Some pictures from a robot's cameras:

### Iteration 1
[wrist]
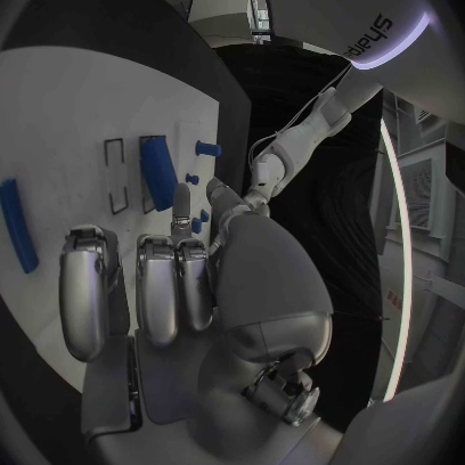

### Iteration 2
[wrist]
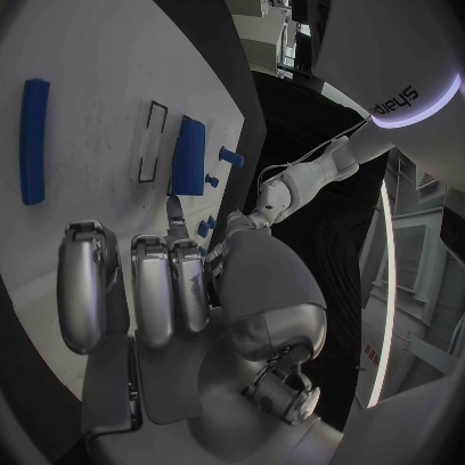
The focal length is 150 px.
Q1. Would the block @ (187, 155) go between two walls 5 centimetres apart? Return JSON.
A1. {"value": true}

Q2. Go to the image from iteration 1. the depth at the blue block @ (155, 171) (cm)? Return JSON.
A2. {"value_cm": 14.2}

